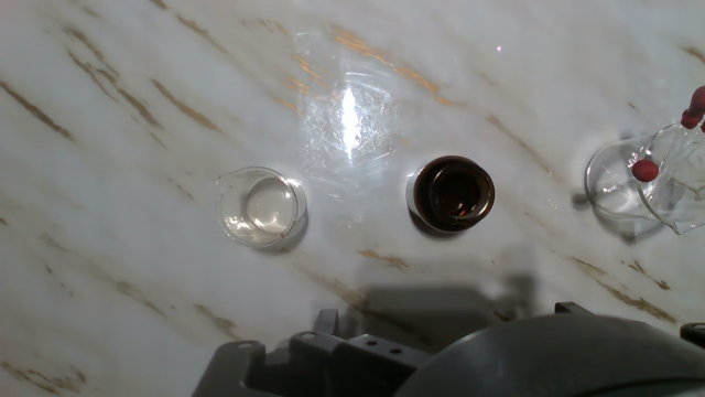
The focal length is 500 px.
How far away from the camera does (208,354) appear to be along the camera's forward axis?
1.410ft

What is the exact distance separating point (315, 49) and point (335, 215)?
0.143 meters

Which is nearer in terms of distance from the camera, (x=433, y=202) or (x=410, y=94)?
(x=433, y=202)

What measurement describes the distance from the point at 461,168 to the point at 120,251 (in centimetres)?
29.7

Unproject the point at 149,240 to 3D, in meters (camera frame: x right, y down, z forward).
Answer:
(-0.180, 0.034, 0.428)

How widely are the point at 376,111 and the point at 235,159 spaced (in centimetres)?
12.7

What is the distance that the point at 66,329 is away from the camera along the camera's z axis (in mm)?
430

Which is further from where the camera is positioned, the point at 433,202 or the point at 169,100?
the point at 169,100

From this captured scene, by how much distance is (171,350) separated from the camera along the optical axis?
1.411 feet

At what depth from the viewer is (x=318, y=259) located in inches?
16.84

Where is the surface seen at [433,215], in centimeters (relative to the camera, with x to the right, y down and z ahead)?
(5.2, 1.1, 35.1)

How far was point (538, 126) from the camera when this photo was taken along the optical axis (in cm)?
42.5

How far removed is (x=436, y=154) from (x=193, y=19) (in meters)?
0.237

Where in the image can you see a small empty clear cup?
(261, 206)

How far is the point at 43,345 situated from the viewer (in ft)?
1.413

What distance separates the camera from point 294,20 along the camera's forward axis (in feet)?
1.393

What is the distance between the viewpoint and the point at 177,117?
0.426m
